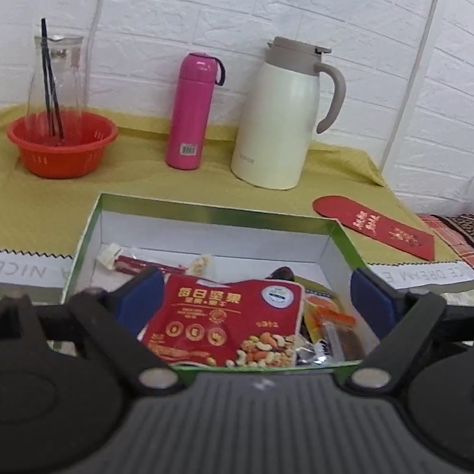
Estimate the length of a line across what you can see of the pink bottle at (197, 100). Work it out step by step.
Real size ≈ 20.1 cm
Edges: (185, 170), (206, 54)
Apparent size = √((206 − 185)² + (170 − 54)²) = 118 px
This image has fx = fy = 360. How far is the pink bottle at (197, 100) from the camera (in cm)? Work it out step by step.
Distance from the camera = focal length × real size ÷ apparent size = 360 × 20.1 ÷ 118 = 61.3 cm
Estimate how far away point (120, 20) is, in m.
0.55
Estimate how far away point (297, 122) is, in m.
0.60
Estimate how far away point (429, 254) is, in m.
0.55
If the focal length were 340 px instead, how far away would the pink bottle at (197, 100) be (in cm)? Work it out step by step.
Distance from the camera = focal length × real size ÷ apparent size = 340 × 20.1 ÷ 118 = 57.9 cm
